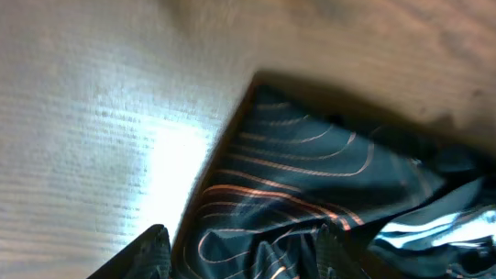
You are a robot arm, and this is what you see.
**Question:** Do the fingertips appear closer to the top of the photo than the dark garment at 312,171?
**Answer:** No.

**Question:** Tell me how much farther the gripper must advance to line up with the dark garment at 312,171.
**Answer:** Approximately 0.062 m.

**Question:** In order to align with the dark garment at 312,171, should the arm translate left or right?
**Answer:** I'm going with right.

